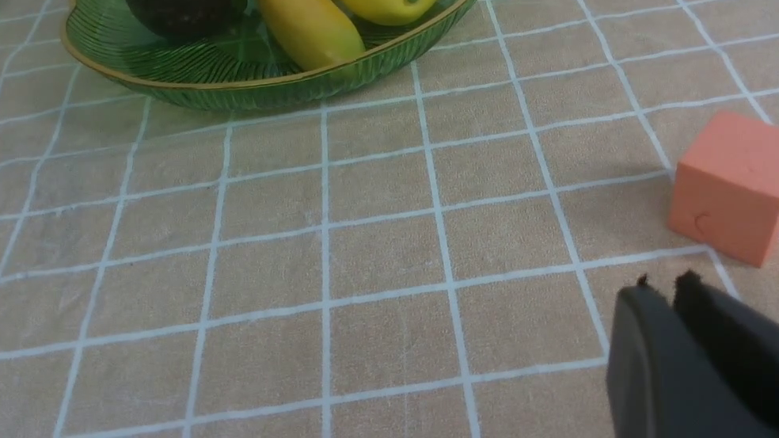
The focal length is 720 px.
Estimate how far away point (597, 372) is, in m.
0.24
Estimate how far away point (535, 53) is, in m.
0.37
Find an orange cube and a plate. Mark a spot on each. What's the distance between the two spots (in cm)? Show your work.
Orange cube: pixel (741, 184), depth: about 23.9 cm
Plate: pixel (100, 59), depth: about 38.6 cm
Offset across the image: about 27.8 cm
Depth offset = 38.6 - 23.9 = 14.7 cm
Total distance = sqrt(offset across the image^2 + depth offset^2) = sqrt(27.8^2 + 14.7^2) = 31.4 cm
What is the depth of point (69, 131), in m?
0.39
